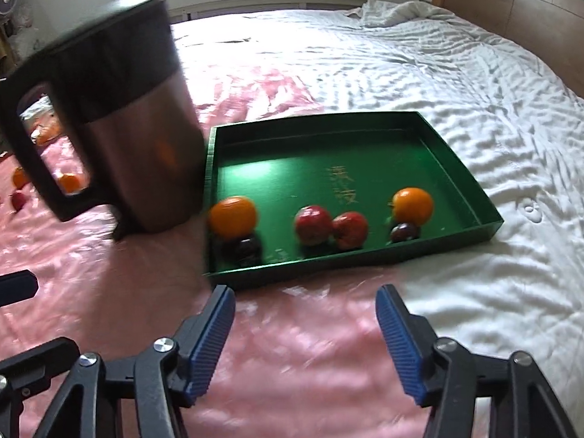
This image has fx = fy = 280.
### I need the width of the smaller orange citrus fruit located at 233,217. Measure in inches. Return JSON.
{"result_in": 1.8}

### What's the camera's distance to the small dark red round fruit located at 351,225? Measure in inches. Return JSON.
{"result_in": 9.6}

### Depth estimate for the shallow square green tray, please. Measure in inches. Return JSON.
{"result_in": 13.5}

